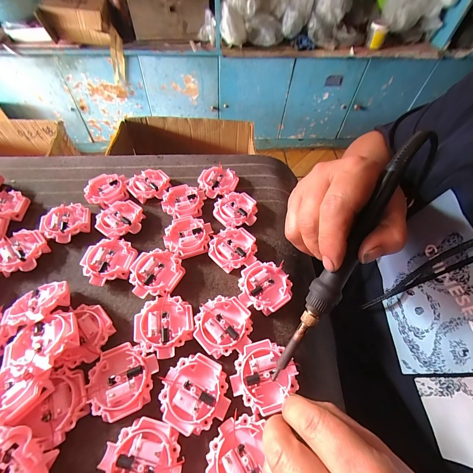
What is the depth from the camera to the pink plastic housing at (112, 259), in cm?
27.1
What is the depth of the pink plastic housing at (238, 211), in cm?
31.6
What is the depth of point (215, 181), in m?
0.338
